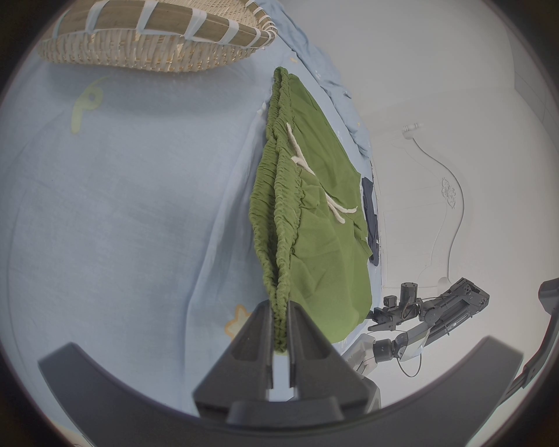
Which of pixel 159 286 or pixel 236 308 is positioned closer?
pixel 159 286

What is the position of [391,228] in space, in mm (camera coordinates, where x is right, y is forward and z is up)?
(783, 910, -34)

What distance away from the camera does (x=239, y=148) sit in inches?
5.42

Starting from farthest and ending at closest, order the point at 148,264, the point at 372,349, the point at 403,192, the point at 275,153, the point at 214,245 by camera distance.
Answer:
1. the point at 403,192
2. the point at 372,349
3. the point at 275,153
4. the point at 214,245
5. the point at 148,264

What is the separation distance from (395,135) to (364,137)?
2.152 ft

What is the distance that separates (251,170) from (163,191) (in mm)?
85

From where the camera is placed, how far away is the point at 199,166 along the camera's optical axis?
0.107 m

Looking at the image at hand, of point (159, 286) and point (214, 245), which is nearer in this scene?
point (159, 286)

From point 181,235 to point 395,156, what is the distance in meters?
1.479

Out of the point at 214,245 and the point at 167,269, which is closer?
the point at 167,269

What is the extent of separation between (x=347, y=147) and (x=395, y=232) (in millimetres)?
730

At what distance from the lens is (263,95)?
17.5cm

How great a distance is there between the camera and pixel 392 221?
3.011 feet

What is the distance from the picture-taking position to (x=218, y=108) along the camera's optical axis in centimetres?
12.3

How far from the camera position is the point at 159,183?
0.274 ft

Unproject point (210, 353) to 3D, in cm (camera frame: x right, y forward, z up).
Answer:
(-5.4, 8.9, -10.1)

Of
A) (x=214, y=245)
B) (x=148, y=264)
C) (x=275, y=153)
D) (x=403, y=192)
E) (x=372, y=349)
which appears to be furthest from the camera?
(x=403, y=192)

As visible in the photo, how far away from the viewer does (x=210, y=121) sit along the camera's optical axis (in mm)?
116

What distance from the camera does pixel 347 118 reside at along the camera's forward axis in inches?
24.24

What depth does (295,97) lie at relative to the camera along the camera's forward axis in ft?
0.709

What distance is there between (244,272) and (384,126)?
175.1 centimetres

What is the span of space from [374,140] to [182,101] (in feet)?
5.219

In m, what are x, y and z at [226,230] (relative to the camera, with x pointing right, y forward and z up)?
(-0.043, 0.119, -0.005)
